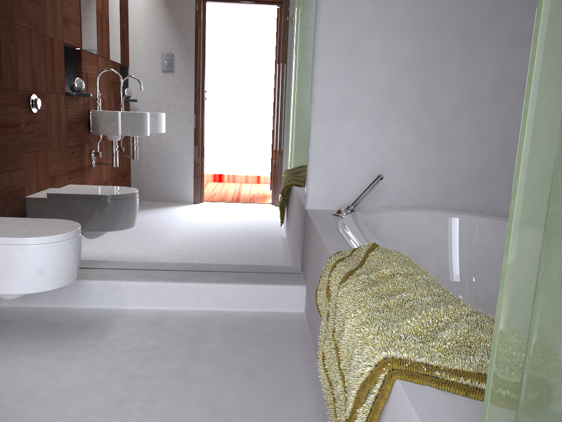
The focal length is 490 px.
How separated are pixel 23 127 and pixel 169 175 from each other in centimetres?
68

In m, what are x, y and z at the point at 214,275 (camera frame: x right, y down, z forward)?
(-0.32, 0.31, 2.32)

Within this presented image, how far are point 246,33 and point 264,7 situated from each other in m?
0.14

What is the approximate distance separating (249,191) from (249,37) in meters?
0.69

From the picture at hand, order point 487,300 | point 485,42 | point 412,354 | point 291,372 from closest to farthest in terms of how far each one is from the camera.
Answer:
point 412,354 < point 291,372 < point 487,300 < point 485,42

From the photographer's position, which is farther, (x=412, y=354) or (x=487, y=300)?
(x=487, y=300)

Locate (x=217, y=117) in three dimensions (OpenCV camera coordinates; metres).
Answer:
(-0.29, -0.42, 2.22)

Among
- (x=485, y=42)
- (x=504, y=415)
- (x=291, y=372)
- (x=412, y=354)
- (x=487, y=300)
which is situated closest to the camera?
(x=504, y=415)

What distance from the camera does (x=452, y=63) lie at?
2.25 m

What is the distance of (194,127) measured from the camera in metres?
2.22

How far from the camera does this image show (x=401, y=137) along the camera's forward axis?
2.30m

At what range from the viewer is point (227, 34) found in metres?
2.15

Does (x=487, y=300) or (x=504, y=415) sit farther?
(x=487, y=300)

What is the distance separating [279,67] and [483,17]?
958mm

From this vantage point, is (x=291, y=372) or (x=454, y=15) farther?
(x=454, y=15)

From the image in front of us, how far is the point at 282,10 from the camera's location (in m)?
2.14

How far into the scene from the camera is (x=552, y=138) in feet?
1.68

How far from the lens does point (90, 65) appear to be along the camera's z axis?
215 cm

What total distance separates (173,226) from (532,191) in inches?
76.8

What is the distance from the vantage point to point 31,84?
215 centimetres

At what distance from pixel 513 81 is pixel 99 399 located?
7.13ft

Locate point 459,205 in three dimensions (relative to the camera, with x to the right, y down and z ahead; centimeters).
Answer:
(87, -3, 238)

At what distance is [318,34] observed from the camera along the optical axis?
2.19m
